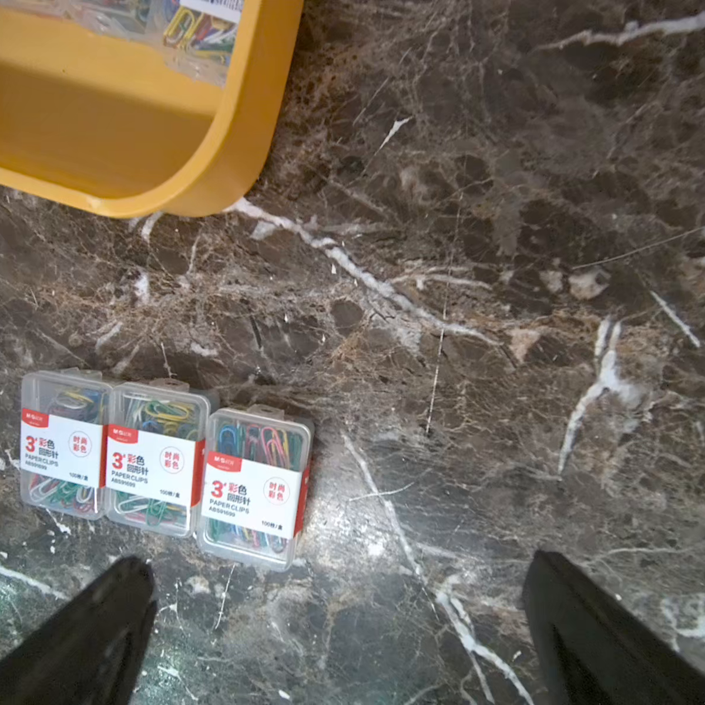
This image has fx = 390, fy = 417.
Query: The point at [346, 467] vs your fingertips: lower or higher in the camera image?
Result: higher
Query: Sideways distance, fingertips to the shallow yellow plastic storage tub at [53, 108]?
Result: left: 15 cm
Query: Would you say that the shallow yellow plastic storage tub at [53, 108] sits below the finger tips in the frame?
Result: no
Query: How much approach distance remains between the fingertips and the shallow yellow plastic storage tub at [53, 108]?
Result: 18 cm
